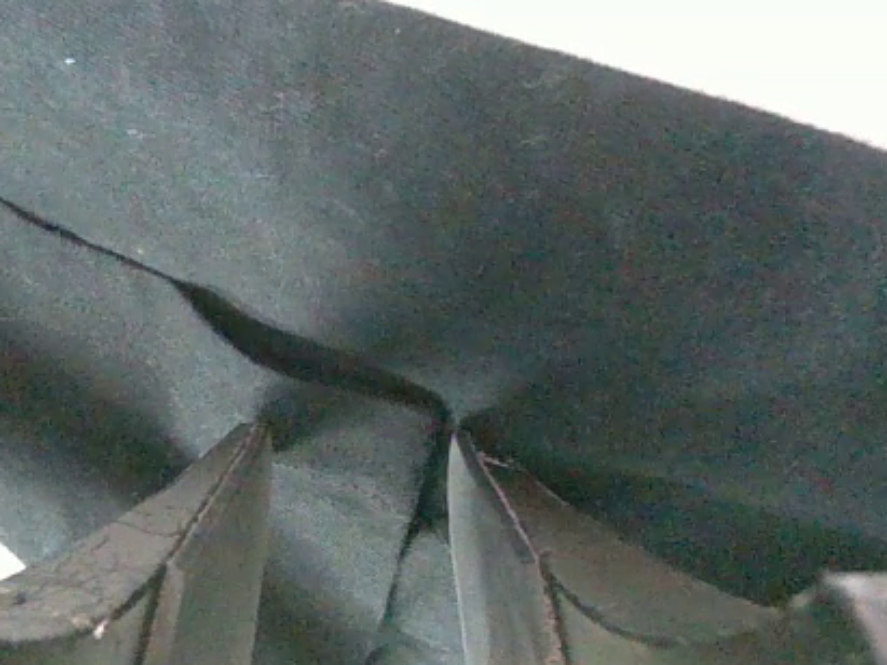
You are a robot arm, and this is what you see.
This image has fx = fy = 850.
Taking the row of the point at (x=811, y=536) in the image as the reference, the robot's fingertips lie above it.
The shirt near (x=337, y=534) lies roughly 23 millimeters from the fingertips.
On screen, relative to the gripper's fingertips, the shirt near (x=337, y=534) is lower.
